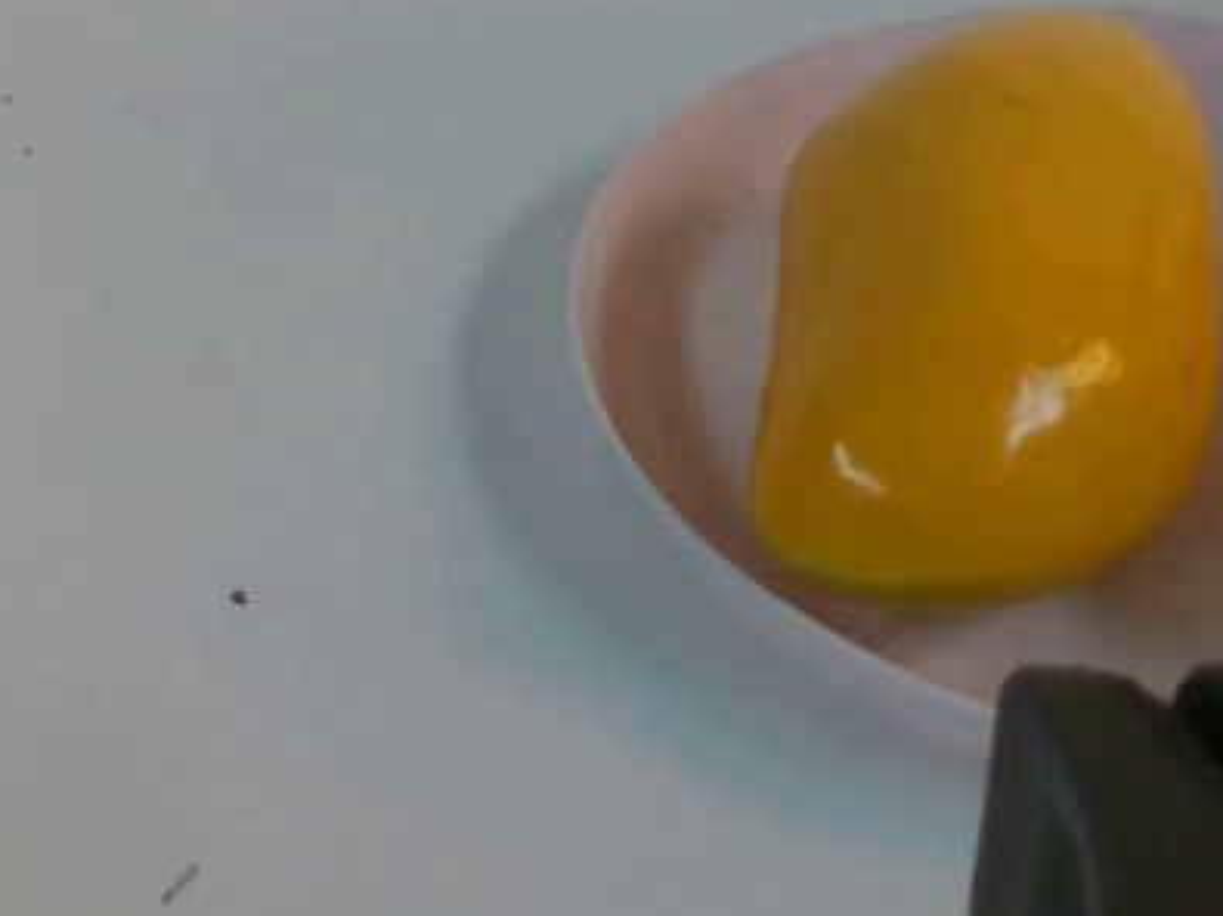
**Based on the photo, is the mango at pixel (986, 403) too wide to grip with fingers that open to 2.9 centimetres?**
Yep.

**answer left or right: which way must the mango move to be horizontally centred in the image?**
Left.

